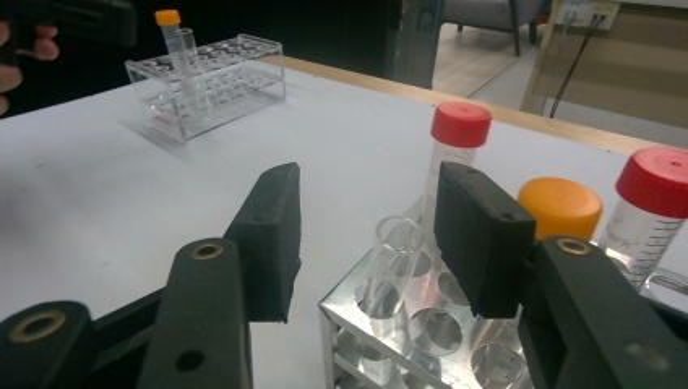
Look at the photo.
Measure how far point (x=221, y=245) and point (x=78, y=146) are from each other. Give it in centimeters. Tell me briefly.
It's about 40.3 centimetres.
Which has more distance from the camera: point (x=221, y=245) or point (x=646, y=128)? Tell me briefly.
Point (x=646, y=128), I'd say.
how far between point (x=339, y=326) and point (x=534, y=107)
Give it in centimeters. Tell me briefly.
Roughly 158.3 centimetres.
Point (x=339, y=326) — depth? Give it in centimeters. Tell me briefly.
Close to 14.2 centimetres.
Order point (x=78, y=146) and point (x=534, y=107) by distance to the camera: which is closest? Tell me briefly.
That's point (x=78, y=146).
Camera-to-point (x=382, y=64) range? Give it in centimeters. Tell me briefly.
Somewhere near 157.6 centimetres.
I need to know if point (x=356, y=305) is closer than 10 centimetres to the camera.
No
